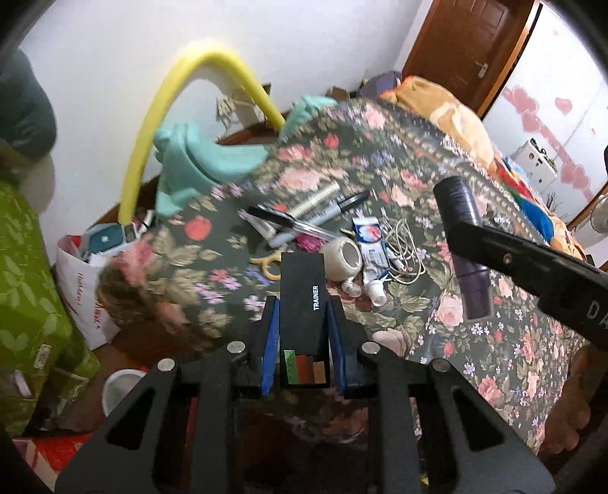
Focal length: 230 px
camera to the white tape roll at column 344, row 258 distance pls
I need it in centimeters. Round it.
The scene depth at the white tape roll at column 344, row 258 is 21 centimetres.
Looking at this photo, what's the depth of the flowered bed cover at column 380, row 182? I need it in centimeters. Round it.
Measured from the camera, the flowered bed cover at column 380, row 182 is 31 centimetres away.
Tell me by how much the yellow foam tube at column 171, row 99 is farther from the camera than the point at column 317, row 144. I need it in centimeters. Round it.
Measured from the camera, the yellow foam tube at column 171, row 99 sits behind the point at column 317, row 144 by 19 centimetres.
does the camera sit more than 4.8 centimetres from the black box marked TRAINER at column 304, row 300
yes
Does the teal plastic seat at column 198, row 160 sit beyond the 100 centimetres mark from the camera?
no
